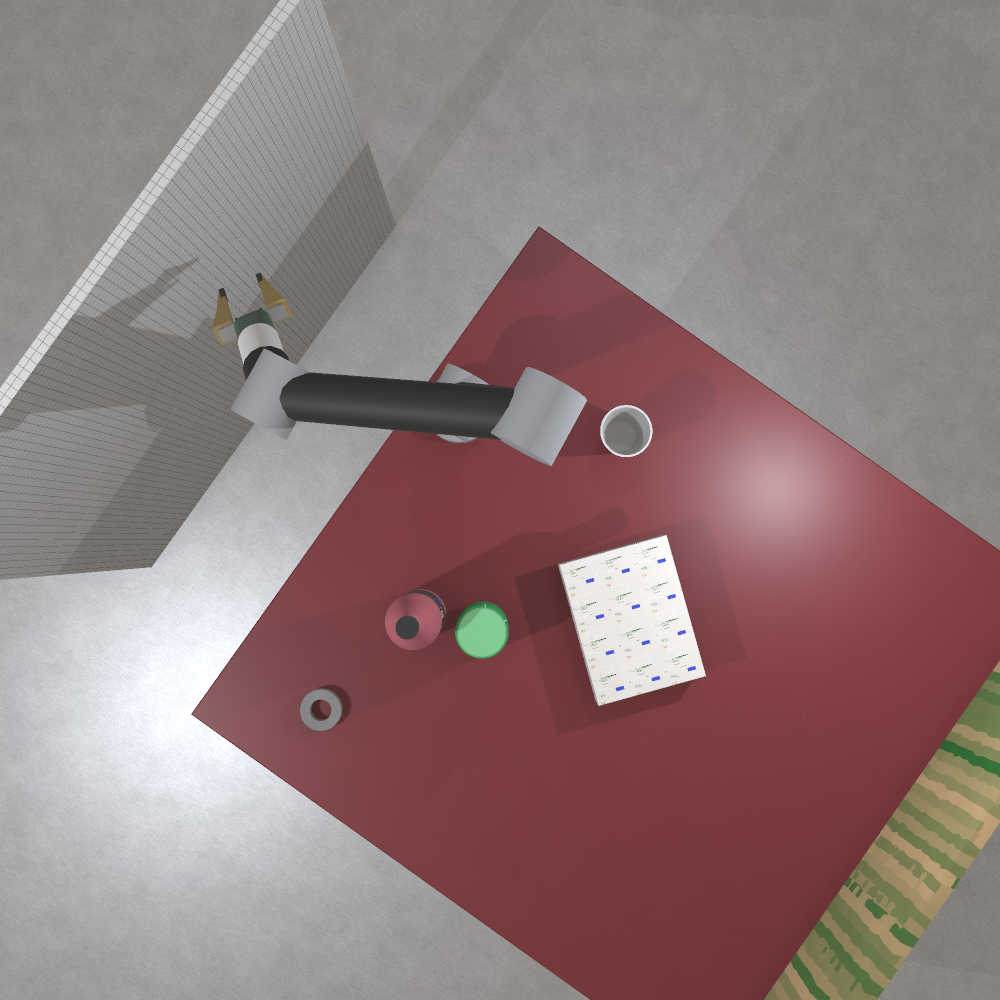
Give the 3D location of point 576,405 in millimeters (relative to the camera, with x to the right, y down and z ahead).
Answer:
(85, -105, 1479)

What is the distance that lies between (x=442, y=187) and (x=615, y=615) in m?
1.357

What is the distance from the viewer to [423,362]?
115.54 inches

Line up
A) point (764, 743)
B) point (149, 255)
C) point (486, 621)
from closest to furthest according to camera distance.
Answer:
point (149, 255) → point (486, 621) → point (764, 743)

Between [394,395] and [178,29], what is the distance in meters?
1.794

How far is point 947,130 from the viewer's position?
2950mm

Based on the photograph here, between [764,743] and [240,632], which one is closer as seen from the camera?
[764,743]

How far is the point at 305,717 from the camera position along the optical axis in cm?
197.7

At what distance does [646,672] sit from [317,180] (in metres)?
0.965

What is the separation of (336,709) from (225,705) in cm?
16.9

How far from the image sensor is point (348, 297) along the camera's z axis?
9.642ft

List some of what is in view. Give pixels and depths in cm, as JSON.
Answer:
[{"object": "bottle", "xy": [415, 619], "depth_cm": 170.1}, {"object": "cup", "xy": [626, 431], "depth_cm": 200.4}]

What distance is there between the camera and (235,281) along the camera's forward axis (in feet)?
7.037

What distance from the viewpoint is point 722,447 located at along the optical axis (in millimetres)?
2007

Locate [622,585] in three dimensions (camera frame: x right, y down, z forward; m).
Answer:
(0.178, 0.124, 1.937)

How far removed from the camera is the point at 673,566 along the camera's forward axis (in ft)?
6.358

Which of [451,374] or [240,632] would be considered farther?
[240,632]

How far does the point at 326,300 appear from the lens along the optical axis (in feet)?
9.186
